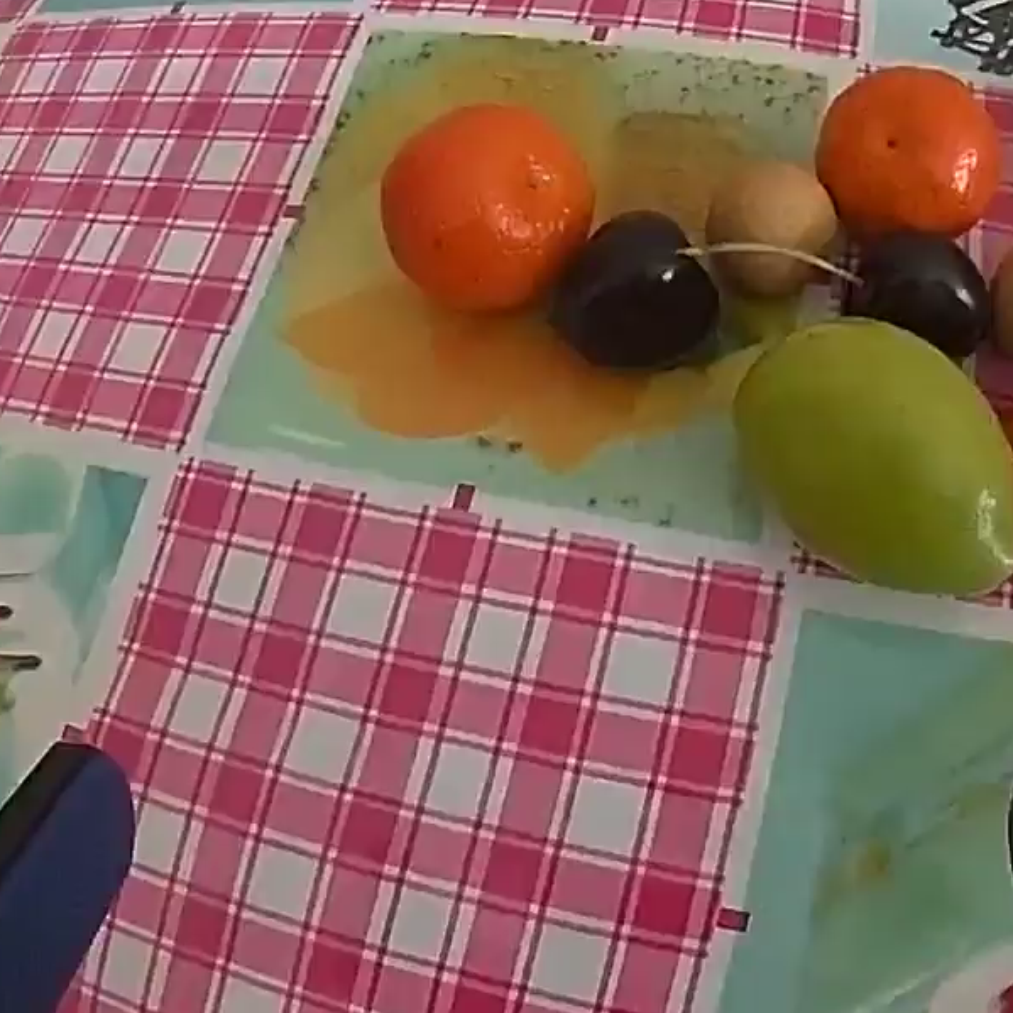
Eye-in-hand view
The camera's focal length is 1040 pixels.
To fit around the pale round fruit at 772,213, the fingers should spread 0.025 meters.
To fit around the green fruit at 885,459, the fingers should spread 0.038 meters.
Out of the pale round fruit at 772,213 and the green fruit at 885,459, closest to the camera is the green fruit.
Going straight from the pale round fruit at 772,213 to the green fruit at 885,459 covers 0.056 meters.
